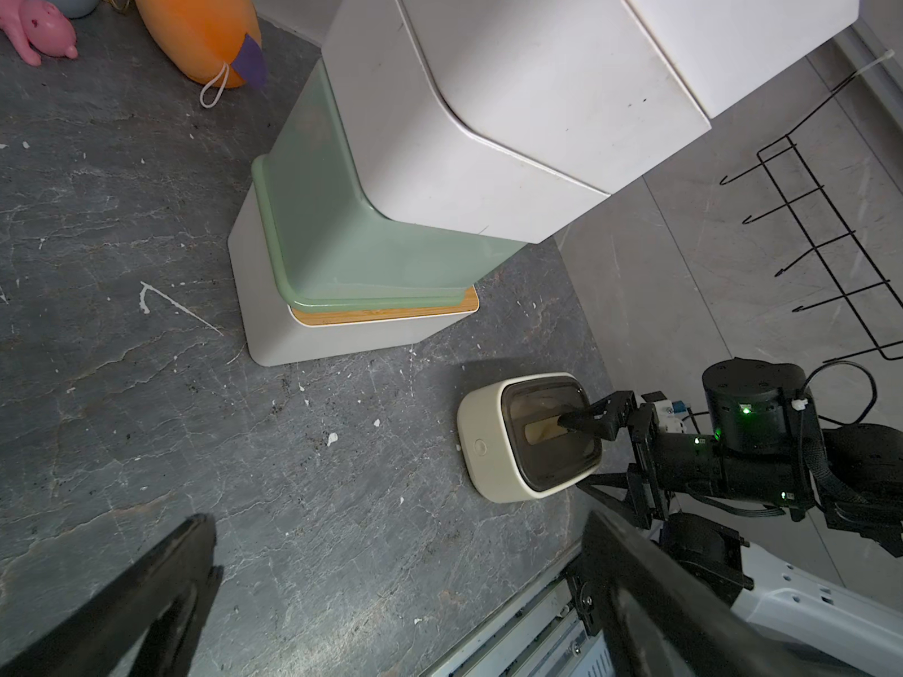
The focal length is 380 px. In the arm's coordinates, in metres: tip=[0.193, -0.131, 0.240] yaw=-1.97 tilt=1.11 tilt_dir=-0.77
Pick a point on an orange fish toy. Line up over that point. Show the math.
Orange fish toy: at (201, 35)
Where the gripper would land: (201, 552)
Gap right in the image ~ -0.105 m
Gap up in the image ~ 0.370 m
Image right, in the arm's axes = (cos(yaw), sin(yaw)) = (cos(-1.97), sin(-1.97)) = (-0.389, -0.921)
Image up, in the arm's axes = (-sin(yaw), cos(yaw)) = (0.921, -0.389)
Move = gap right * image right + gap up * image up = -0.105 * (-0.389, -0.921) + 0.370 * (0.921, -0.389) = (0.382, -0.047) m
Goal = tip + move = (0.193, -0.131) + (0.382, -0.047) = (0.575, -0.178) m
Distance to move = sqrt(0.382**2 + (-0.047)**2) = 0.385 m
Already lined up (within 0.02 m)? 0.385 >= 0.02, so no
